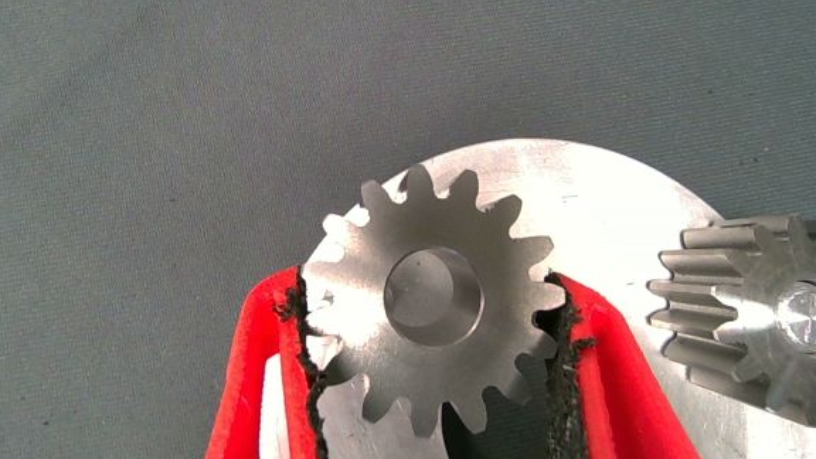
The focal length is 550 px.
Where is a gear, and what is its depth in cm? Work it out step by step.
Position in the image: (449, 255)
Opposite edges: (312, 311), (559, 288)
Apparent span = sqrt((559 - 312)^2 + (311 - 288)^2) = 248 px
True span ≈ 3.9 cm
Depth = focal length * true span / apparent span = 550 * 3.9 / 248 = 8.6 cm
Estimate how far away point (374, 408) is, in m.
0.082
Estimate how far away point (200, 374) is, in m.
0.135
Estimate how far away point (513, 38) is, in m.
0.154
